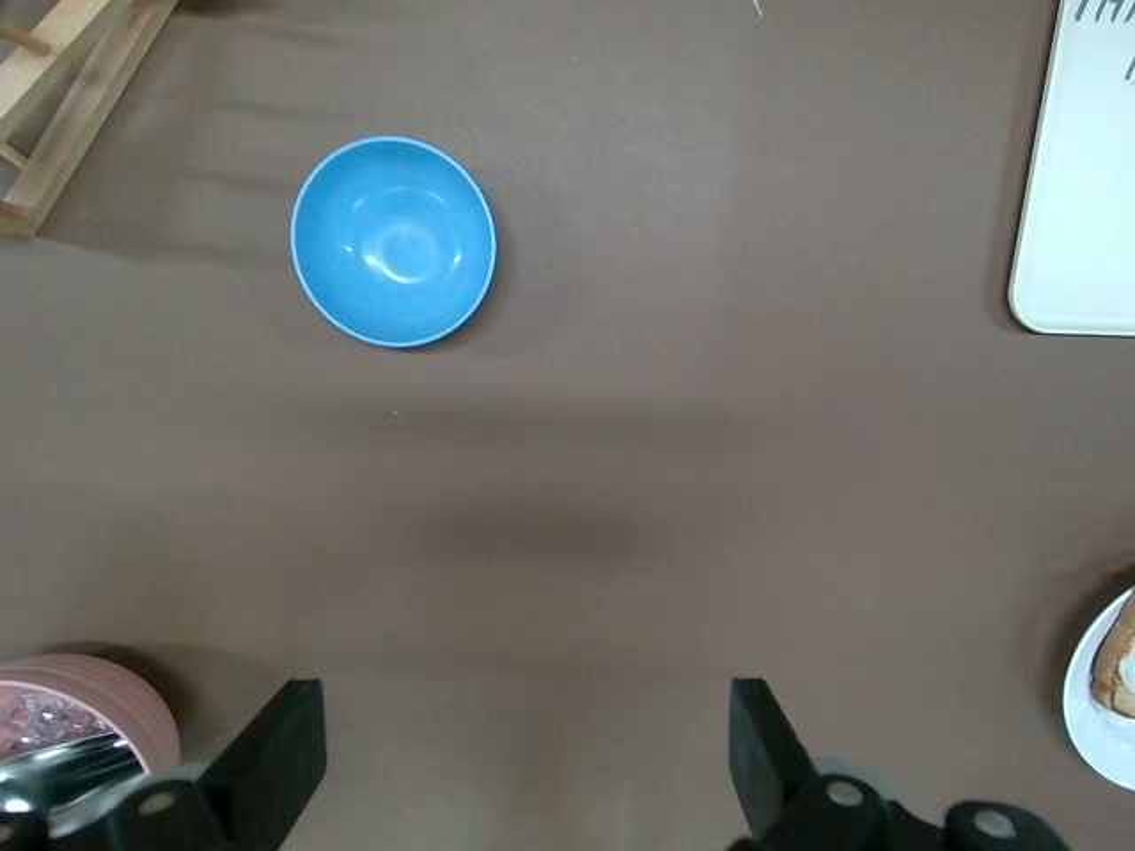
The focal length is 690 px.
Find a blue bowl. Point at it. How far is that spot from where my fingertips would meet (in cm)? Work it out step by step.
Where the fingertips would meet: at (530, 693), depth ~ 16.4 cm
Blue bowl: at (392, 242), depth ~ 49.3 cm
Ahead = object depth - fingertip depth = 49.3 - 16.4 = 32.9 cm
Right of the fingertips ~ -12.0 cm
Down from the fingertips ~ -20.0 cm
Distance = sqrt(ahead**2 + right**2 + down**2) = sqrt(32.9**2 + (-12.0)**2 + (-20.0)**2) = 40.3 cm
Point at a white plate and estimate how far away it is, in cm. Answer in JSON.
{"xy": [1098, 708], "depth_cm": 59.1}
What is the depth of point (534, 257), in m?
0.506
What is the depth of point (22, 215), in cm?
47.3
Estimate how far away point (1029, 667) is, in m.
0.599
